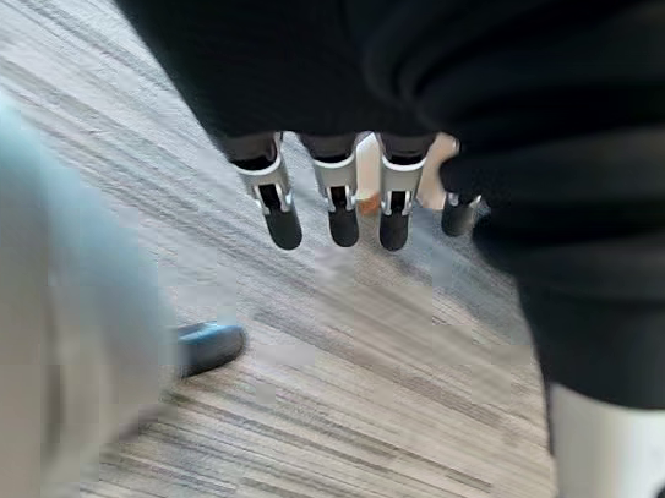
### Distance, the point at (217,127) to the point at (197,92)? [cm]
It's about 1.1 cm.

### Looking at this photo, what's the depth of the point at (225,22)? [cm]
I'd say 6.6 cm.

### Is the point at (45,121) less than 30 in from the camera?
Yes.

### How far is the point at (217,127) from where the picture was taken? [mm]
About 94 mm from the camera.

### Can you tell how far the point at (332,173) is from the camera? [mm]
Around 148 mm.

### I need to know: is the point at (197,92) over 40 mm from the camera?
Yes.

